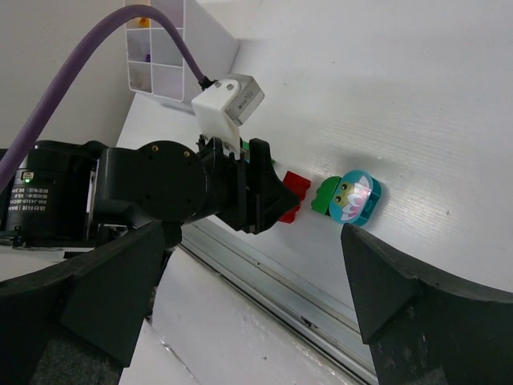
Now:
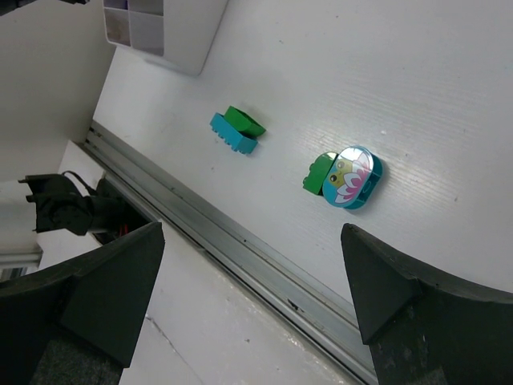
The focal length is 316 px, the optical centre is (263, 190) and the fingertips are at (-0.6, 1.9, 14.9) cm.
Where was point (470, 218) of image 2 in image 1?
[461, 228]
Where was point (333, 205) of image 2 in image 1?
[339, 223]
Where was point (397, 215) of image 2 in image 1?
[397, 229]
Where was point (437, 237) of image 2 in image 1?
[434, 247]
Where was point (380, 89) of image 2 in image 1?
[374, 121]
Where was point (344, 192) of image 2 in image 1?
[348, 211]
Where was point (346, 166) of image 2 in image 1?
[349, 188]
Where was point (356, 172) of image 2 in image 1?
[358, 193]
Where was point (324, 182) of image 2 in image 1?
[330, 203]
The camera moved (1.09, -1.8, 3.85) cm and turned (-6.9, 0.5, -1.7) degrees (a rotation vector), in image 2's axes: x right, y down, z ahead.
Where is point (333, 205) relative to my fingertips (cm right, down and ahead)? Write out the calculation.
In image 1: (339, 223)
Lens distortion: small
With the camera's turn undone = (339, 223) rotated by (6.9, -0.5, 1.7) degrees = (335, 187)
Disparity in y = 187 - 205 = -18 px
Pixels from centre = 187 - 190 = -3 px
Depth = (focal length × move down - pixels from centre × move ahead) / disparity = (316 × (-1.8) - (-3) × 3.85) / (-18) = (-568.8 - (-11.55)) / (-18) = -557.25 / (-18) = 31.0 cm
Right of the camera = (x - centre x) × depth / focal length = (333 - 263) × 31.0 / 316 = 6.9 cm
Down from the camera = (y - centre y) × depth / focal length = (205 - 190) × 31.0 / 316 = 1.5 cm
Offset = (right, down, depth) - fingertips = (6.9, 1.5, 31.0) - (-0.6, 1.9, 14.9) = (7.5, -0.4, 16.1) cm
If I closed now, would that point be between the fingertips? no
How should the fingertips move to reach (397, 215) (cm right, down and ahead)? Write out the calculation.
In image 1: (397, 229)
Lens distortion: small
With the camera's turn undone = (397, 229) rotated by (6.9, -0.5, 1.7) degrees = (392, 195)
Disparity in y = 195 - 215 = -20 px
Pixels from centre = 195 - 190 = 5 px
Depth = (focal length × move down - pixels from centre × move ahead) / disparity = (316 × (-1.8) - 5 × 3.85) / (-20) = (-568.8 - 19.25) / (-20) = -588.05 / (-20) = 29.4 cm
Right of the camera = (x - centre x) × depth / focal length = (397 - 263) × 29.4 / 316 = 12.5 cm
Down from the camera = (y - centre y) × depth / focal length = (215 - 190) × 29.4 / 316 = 2.3 cm
Offset = (right, down, depth) - fingertips = (12.5, 2.3, 29.4) - (-0.6, 1.9, 14.9) = (13.1, 0.4, 14.5) cm
If I closed now, would that point be between the fingertips? no
